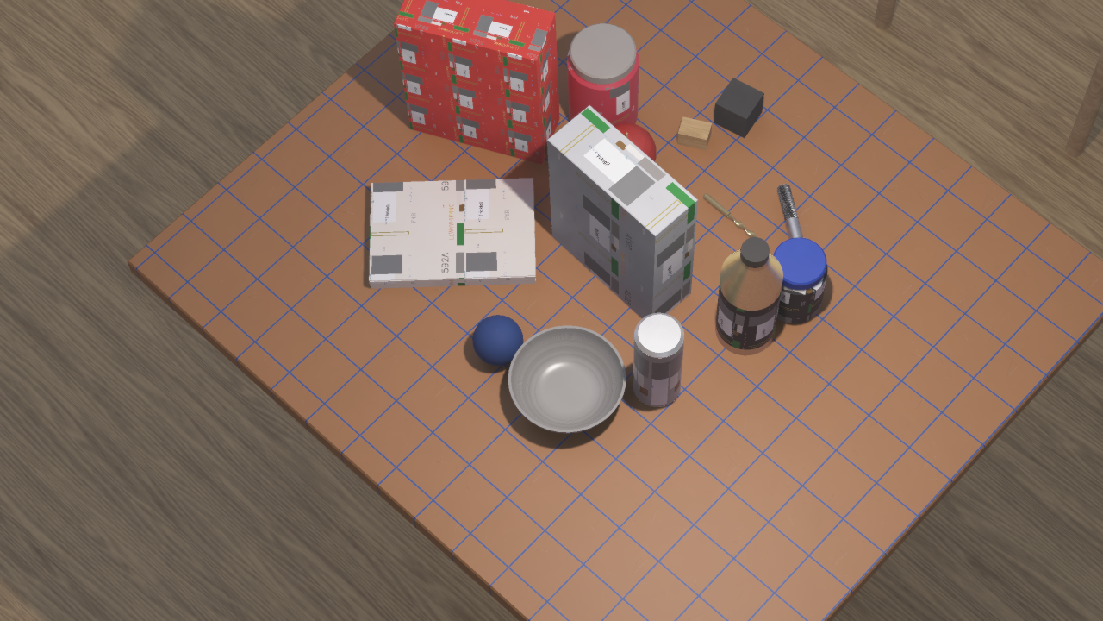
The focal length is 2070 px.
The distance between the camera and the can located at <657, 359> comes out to 2.18 metres.
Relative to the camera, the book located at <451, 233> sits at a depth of 2.38 metres.
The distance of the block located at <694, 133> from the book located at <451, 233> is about 0.31 metres.
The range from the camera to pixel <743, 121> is 2.42 metres.
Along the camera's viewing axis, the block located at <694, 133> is 2.42 metres out.
